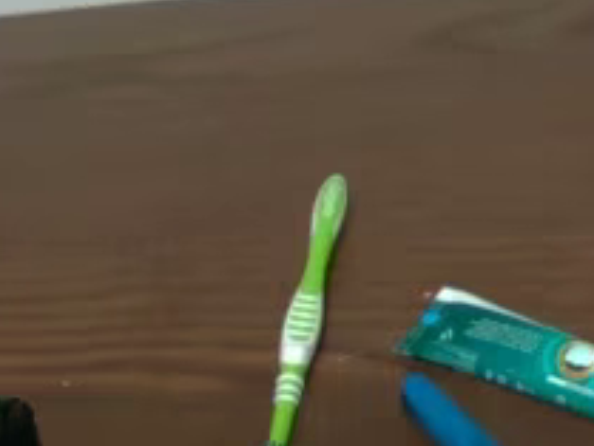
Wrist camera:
point [18, 100] → point [481, 384] length (meters):
0.349
viewer distance to point [353, 401] (meters):
0.323
point [4, 282] z distance from camera (meters):
0.421
point [331, 356] depth (from camera) (meters):
0.341
point [555, 143] camera range (meters):
0.413
point [555, 143] distance from point [4, 282] (meters):
0.247
distance camera to point [18, 100] (meters):
0.555
